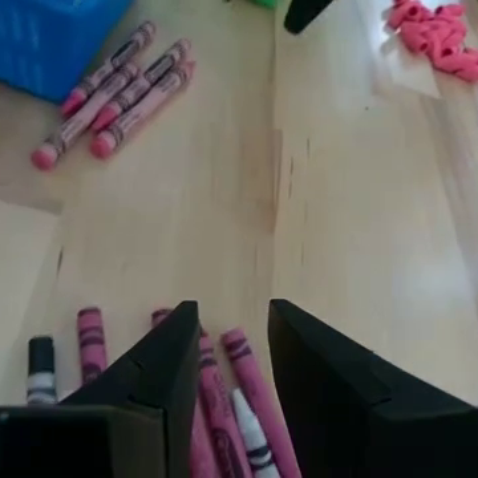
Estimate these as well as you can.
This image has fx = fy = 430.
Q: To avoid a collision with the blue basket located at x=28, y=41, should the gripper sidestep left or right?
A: Right.
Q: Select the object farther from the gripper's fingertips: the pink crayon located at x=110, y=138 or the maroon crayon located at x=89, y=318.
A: The pink crayon.
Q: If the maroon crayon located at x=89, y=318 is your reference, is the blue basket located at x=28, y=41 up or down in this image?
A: Up.
